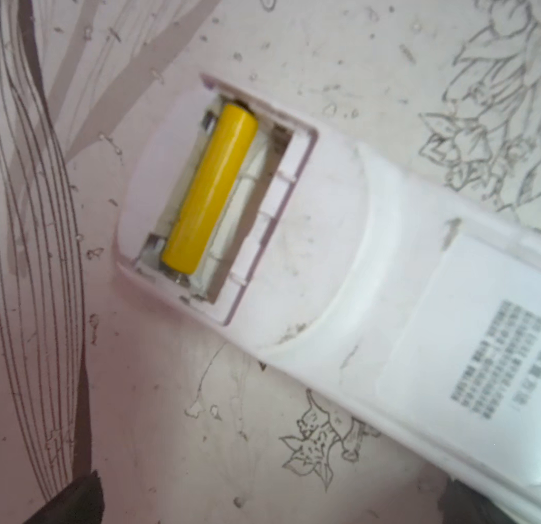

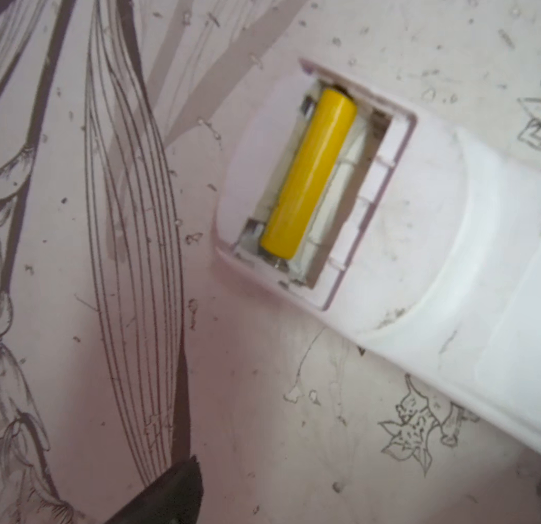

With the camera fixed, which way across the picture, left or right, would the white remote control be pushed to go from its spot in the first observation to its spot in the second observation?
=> right
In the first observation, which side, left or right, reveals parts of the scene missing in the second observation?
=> right
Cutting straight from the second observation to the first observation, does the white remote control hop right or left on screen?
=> left
